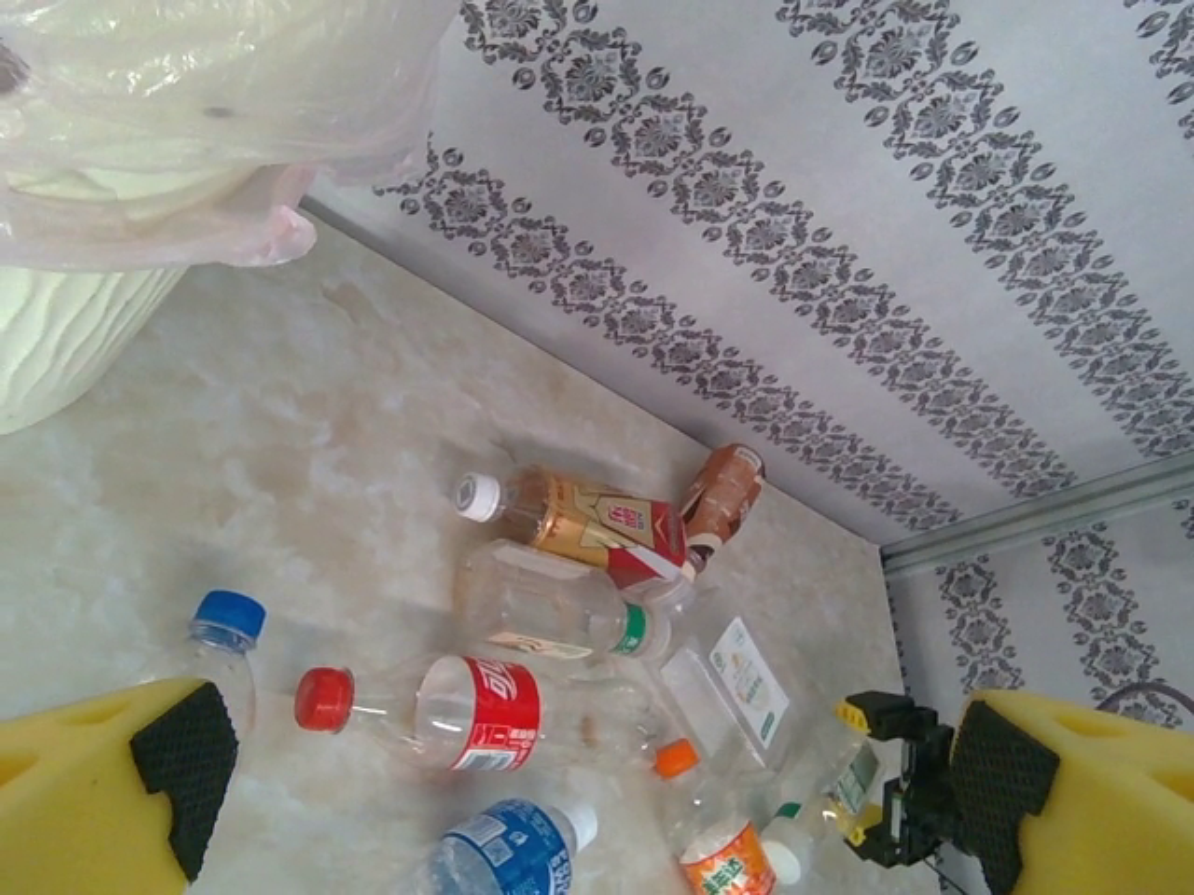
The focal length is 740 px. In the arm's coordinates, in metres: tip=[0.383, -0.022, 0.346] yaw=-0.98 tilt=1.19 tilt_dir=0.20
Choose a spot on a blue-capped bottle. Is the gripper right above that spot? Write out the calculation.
Blue-capped bottle: at (230, 619)
Spot straight below the gripper: (27, 859)
Offset right in the picture ≈ 0.037 m
Offset up in the picture ≈ 0.099 m
Picture right, in the arm's axes = (cos(yaw), sin(yaw)) = (cos(-0.98), sin(-0.98)) = (0.557, -0.830)
Picture up, in the arm's axes = (-sin(yaw), cos(yaw)) = (0.830, 0.557)
Move = offset right × picture right + offset up × picture up = 0.037 × (0.557, -0.830) + 0.099 × (0.830, 0.557) = (0.103, 0.024) m
New position = tip + move = (0.383, -0.022) + (0.103, 0.024) = (0.486, 0.002) m
Distance to move = √(0.103² + 0.024²) = 0.106 m
Lined up (within 0.02 m)? 0.106 ≥ 0.02, so no
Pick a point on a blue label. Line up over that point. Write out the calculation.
Blue label: at (515, 838)
Spot straight below the gripper: (27, 859)
Offset right in the picture ≈ 0.203 m
Offset up in the picture ≈ 0.018 m
Picture right, in the arm's axes = (cos(yaw), sin(yaw)) = (cos(-0.98), sin(-0.98)) = (0.557, -0.830)
Picture up, in the arm's axes = (-sin(yaw), cos(yaw)) = (0.830, 0.557)
Move = offset right × picture right + offset up × picture up = 0.203 × (0.557, -0.830) + 0.018 × (0.830, 0.557) = (0.128, -0.158) m
New position = tip + move = (0.383, -0.022) + (0.128, -0.158) = (0.511, -0.180) m
Distance to move = √(0.128² + (-0.158)²) = 0.203 m
Lined up to begin with (within 0.02 m)? 0.203 ≥ 0.02, so no
